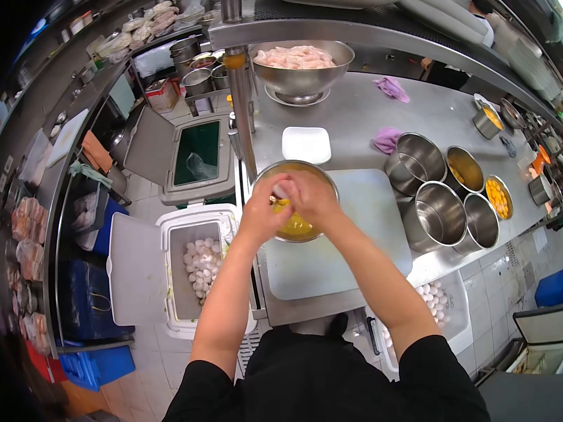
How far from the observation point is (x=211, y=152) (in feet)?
4.02

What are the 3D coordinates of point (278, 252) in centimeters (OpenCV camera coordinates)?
(-0.7, 10.2, 52.3)

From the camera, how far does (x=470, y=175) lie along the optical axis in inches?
24.43

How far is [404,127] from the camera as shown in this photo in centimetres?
77.6

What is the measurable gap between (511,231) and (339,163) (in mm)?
920

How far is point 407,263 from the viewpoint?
51.5cm

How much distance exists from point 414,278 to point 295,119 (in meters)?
0.70

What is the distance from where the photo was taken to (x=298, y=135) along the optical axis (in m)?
0.66

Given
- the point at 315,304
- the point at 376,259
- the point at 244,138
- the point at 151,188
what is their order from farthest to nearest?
the point at 151,188 → the point at 315,304 → the point at 244,138 → the point at 376,259

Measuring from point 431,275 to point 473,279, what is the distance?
165.6 cm

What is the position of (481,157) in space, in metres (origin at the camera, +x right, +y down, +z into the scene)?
(1.002, -0.286, 0.717)

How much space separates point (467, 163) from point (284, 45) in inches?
36.03

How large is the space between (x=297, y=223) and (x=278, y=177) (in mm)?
177

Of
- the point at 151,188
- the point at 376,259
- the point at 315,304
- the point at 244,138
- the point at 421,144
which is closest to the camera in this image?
the point at 376,259

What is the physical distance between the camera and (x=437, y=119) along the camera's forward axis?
2.635 ft

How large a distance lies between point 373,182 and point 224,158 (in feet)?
2.04

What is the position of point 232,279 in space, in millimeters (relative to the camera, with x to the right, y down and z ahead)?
(-88, 118, 357)

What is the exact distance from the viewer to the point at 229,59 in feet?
0.75

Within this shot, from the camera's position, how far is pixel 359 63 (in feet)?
5.49

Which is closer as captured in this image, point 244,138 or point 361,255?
point 361,255

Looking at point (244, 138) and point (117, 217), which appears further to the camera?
point (117, 217)

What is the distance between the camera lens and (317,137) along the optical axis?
25.83 inches

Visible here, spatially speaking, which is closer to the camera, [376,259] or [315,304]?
[376,259]
